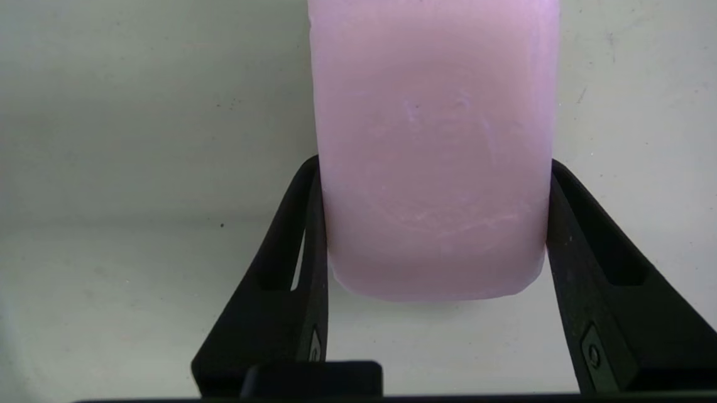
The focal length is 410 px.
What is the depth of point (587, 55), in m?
0.120
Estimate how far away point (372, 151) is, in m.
0.105
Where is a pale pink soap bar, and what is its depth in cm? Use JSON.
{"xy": [434, 36], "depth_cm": 9.7}
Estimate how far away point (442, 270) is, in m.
0.112
